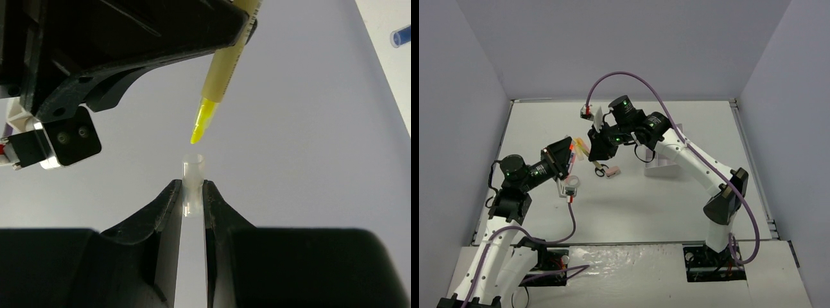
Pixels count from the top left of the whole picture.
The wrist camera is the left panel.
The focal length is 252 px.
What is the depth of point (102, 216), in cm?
67.2
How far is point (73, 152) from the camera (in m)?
0.188
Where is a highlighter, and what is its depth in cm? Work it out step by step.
Pixel: (219, 84)
Edge pixels: (210, 65), (233, 73)
Apparent size = √((233 - 210)² + (73 - 65)²) = 24 px
Actual size ≈ 1.1 cm
Distance from the camera = focal length · actual size / apparent size = 252 · 1.1 / 24 = 11.6 cm
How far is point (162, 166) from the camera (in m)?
0.632
